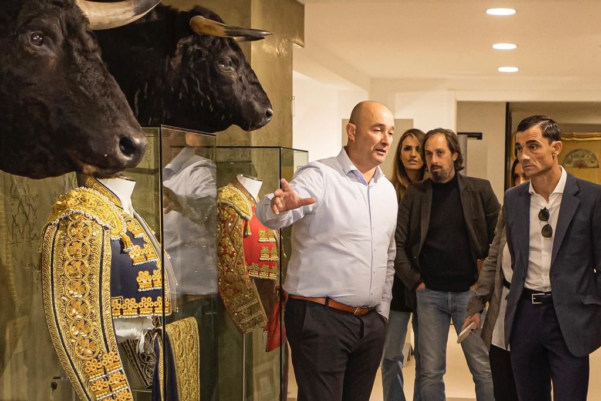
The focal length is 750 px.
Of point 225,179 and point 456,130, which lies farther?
point 456,130

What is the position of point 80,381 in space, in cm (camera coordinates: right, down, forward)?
(-63, 52, 214)

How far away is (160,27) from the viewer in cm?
294

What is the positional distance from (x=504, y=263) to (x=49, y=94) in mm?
2017

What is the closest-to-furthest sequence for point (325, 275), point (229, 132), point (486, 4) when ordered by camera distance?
point (325, 275), point (229, 132), point (486, 4)

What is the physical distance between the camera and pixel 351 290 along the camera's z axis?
2.85m

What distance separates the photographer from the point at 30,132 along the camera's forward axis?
6.98 ft

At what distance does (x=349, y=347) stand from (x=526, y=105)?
32.0 ft

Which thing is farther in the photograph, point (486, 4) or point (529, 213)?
point (486, 4)

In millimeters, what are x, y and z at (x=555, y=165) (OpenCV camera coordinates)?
(1035, -143, 3041)

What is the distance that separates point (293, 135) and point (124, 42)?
653cm

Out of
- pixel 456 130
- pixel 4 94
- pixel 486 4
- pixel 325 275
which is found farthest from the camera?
pixel 456 130

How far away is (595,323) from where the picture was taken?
9.65 feet

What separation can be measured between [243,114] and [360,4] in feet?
6.96

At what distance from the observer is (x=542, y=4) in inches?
193

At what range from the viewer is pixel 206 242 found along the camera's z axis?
2666mm

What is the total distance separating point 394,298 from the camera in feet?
13.1

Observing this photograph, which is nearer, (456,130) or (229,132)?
(229,132)

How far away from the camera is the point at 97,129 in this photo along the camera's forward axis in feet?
6.95

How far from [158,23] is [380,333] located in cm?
150

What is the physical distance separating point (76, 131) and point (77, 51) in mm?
230

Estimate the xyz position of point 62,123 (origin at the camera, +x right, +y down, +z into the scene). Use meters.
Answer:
(-0.67, -0.22, 2.11)

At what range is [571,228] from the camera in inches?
116
